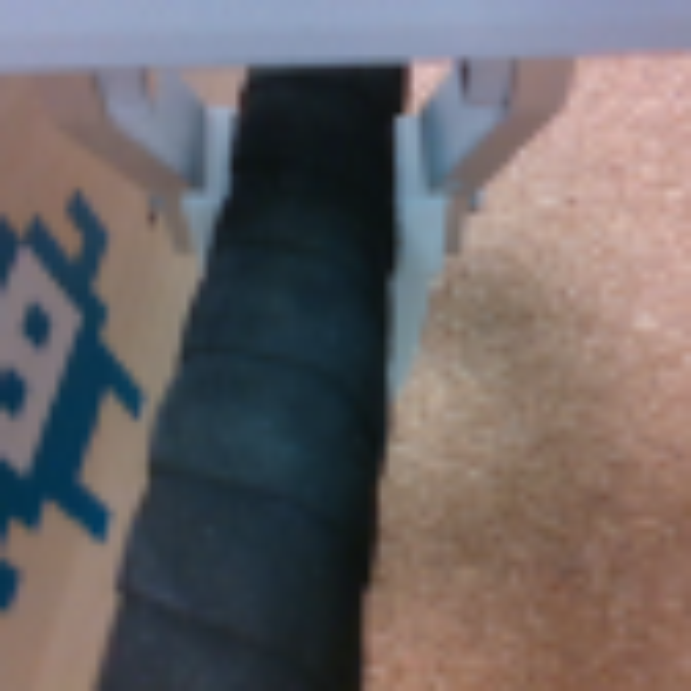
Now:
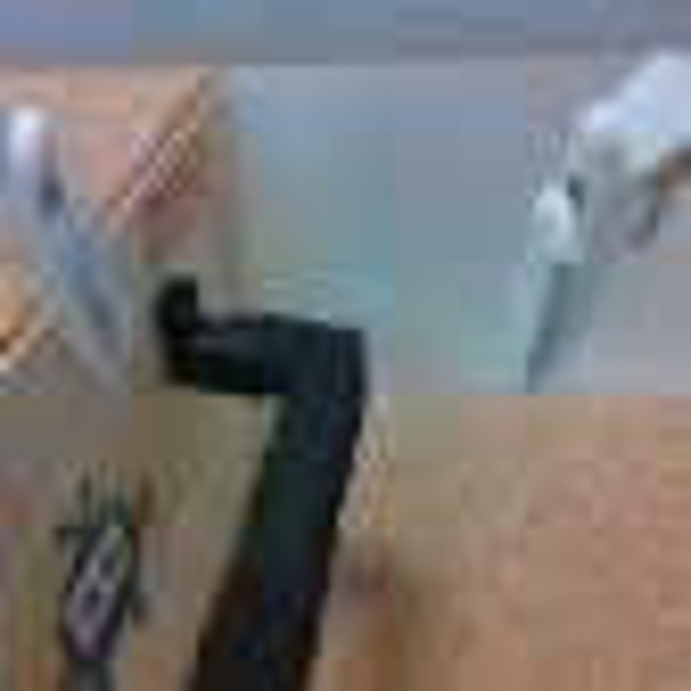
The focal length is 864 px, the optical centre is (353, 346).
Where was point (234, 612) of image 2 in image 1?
moved
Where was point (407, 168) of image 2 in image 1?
out of view
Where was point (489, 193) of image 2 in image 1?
out of view
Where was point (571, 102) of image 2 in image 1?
out of view
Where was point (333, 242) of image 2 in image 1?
out of view
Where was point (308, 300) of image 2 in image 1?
out of view
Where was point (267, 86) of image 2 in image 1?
out of view
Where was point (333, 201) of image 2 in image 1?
out of view
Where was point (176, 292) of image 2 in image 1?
out of view
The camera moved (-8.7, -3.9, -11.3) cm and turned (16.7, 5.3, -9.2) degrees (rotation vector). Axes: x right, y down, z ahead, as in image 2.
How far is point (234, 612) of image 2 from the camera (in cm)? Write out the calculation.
In image 1: it moved, so can't triangulate
Estimated depth ~ 23.0 cm
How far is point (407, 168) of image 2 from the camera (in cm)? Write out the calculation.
In image 1: out of view, so can't triangulate
Estimated depth ~ 47.0 cm
